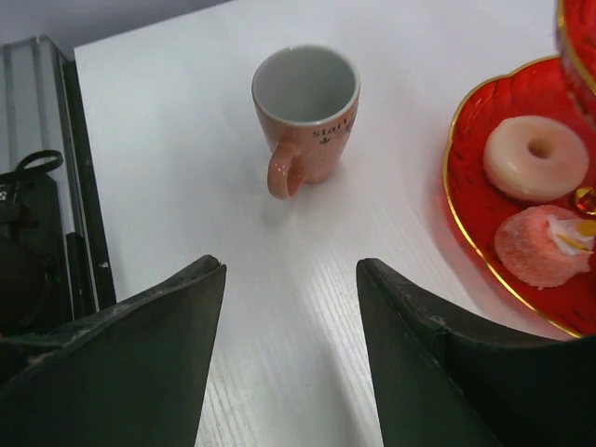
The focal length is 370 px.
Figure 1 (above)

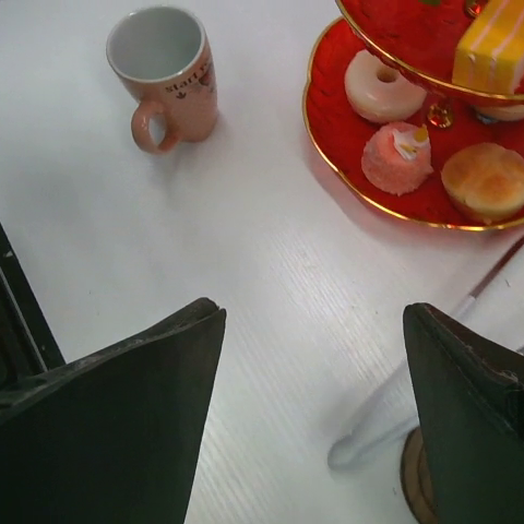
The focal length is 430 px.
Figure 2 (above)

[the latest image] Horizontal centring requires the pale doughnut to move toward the left.
